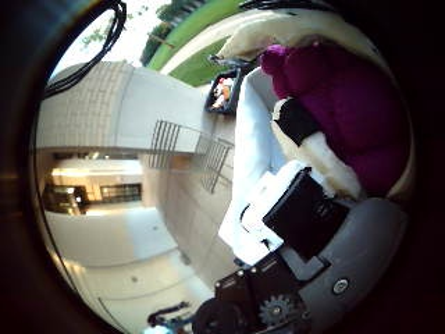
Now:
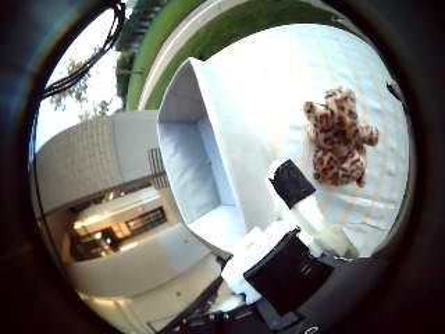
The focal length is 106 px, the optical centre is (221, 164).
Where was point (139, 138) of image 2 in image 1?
[151, 103]
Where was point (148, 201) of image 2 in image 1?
[129, 173]
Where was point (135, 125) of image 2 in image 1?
[153, 88]
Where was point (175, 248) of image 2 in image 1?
[142, 231]
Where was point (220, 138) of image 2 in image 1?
moved
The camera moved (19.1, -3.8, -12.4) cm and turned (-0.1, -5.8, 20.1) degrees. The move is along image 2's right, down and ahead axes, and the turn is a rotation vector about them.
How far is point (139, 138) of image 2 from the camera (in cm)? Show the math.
Same point in image 1: (151, 103)
Lens distortion: too large to triangulate
Depth ≈ 100.9 cm
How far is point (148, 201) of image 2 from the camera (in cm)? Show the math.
Same point in image 1: (129, 173)
Lens distortion: too large to triangulate
Depth ≈ 481.3 cm
